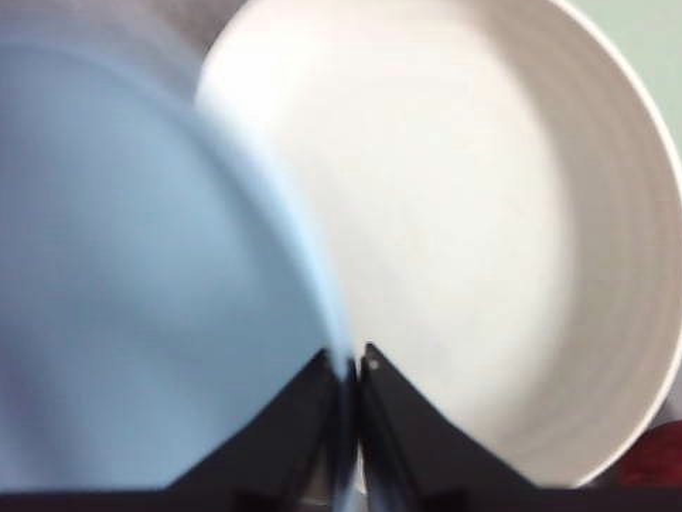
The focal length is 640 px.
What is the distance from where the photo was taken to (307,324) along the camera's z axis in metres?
0.15

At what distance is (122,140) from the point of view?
15.6cm

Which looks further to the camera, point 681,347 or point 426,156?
point 426,156

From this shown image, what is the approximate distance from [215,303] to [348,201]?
0.11m

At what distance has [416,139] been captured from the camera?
0.24 m

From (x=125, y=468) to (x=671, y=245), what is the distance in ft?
0.54

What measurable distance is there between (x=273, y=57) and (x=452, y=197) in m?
0.09

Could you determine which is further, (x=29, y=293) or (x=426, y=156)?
(x=426, y=156)

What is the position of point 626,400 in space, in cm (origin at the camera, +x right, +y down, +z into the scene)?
(8.8, 4.5, 20.1)

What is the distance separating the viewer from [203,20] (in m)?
0.36

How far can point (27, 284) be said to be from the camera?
177mm

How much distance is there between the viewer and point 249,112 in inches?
10.50

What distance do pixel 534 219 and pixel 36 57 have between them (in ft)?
0.52

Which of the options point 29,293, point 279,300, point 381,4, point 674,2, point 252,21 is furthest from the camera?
point 674,2

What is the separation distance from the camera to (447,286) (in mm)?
244

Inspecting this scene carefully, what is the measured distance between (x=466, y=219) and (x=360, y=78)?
6.8 centimetres

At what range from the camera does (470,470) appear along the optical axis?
8.3 cm

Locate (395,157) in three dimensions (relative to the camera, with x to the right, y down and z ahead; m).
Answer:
(0.021, -0.038, 0.244)

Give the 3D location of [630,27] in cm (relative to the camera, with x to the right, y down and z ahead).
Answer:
(14.3, -11.3, 31.4)

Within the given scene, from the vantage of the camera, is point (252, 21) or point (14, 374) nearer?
point (14, 374)

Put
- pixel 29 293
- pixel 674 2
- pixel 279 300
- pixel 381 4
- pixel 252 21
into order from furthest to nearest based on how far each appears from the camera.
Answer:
pixel 674 2 → pixel 252 21 → pixel 381 4 → pixel 29 293 → pixel 279 300

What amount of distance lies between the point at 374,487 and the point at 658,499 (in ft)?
0.19

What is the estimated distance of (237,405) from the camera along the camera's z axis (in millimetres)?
161
